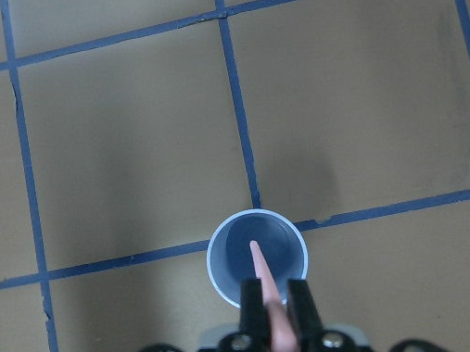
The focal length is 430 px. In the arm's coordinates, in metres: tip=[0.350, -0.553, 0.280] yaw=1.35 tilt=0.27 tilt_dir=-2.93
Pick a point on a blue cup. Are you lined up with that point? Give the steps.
Blue cup: pixel (280, 239)
Going straight down, the gripper lands at: (274, 309)
Offset right in the picture ≈ -0.006 m
Offset up in the picture ≈ 0.010 m
Picture right, in the arm's axes = (cos(yaw), sin(yaw)) = (cos(1.35), sin(1.35)) = (0.219, 0.976)
Picture up, in the arm's axes = (-sin(yaw), cos(yaw)) = (-0.976, 0.219)
Move = offset right * picture right + offset up * picture up = -0.006 * (0.219, 0.976) + 0.010 * (-0.976, 0.219) = (-0.011, -0.004) m
Goal = tip + move = (0.350, -0.553) + (-0.011, -0.004) = (0.339, -0.557) m
Distance to move = sqrt((-0.011)^2 + (-0.004)^2) = 0.012 m
Lined up (within 0.02 m)? 0.012 < 0.02, so yes
